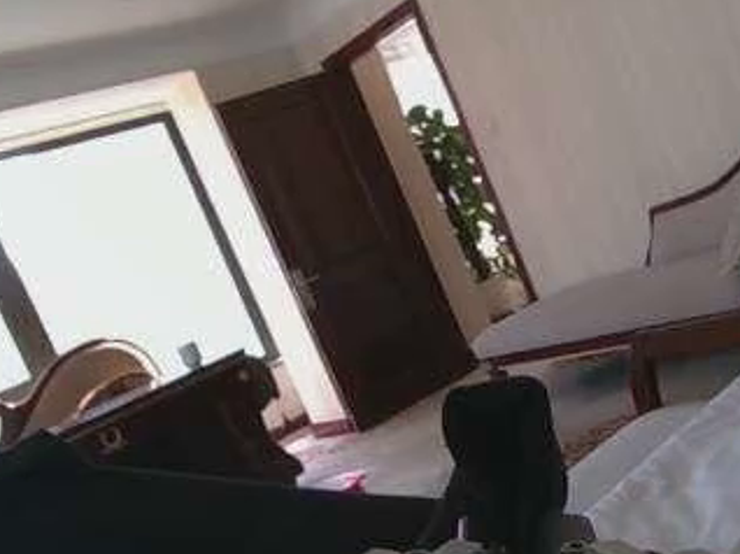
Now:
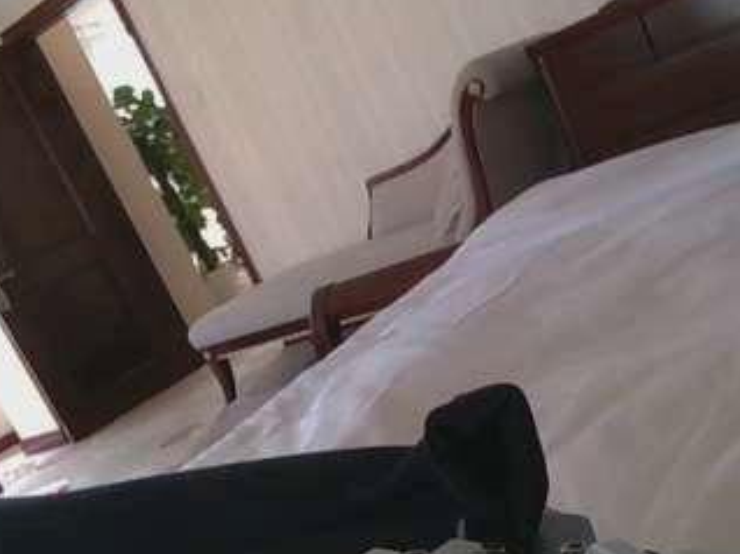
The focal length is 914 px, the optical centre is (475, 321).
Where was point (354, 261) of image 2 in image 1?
[634, 288]
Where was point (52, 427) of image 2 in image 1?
[341, 415]
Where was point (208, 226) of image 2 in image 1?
[483, 237]
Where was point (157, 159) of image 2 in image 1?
[442, 174]
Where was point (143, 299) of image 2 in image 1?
[424, 304]
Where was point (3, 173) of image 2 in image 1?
[315, 186]
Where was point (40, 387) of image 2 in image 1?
[334, 379]
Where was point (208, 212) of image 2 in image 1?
[484, 225]
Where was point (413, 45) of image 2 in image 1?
[706, 79]
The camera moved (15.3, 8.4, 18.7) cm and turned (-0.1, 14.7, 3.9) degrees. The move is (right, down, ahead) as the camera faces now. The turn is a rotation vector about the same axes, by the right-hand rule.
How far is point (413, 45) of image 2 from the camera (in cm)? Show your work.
Match in image 1: (706, 79)
Lens distortion: small
With the camera's turn undone = (706, 79) rotated by (0.1, -14.7, -3.9) degrees = (451, 77)
Parallax in x = 451 - 413 = 38 px
Pixels from centre = 451 - 475 = -24 px
Depth = (focal length * move right - pixels from centre * move ahead) / parallax = (914 * 15.3 - (-24) * 18.7) / 38 = (13984.2 - (-448.8)) / 38 = 14433 / 38 = 379.8 cm
